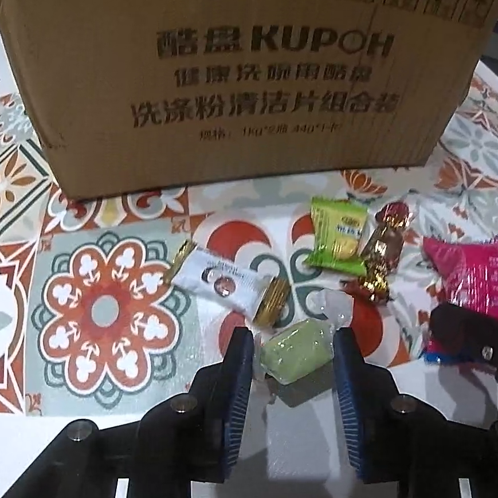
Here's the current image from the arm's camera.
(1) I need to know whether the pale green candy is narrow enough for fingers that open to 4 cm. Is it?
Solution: Yes
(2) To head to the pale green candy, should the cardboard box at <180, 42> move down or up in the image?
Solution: Down
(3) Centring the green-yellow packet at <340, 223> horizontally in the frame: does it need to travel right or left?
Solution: Left
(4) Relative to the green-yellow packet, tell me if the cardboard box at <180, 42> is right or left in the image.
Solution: Left
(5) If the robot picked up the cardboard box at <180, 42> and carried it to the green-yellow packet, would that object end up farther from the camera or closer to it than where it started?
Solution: Farther
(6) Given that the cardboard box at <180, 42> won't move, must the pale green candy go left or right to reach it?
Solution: Left
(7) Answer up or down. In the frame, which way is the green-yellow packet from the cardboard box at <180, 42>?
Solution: Down
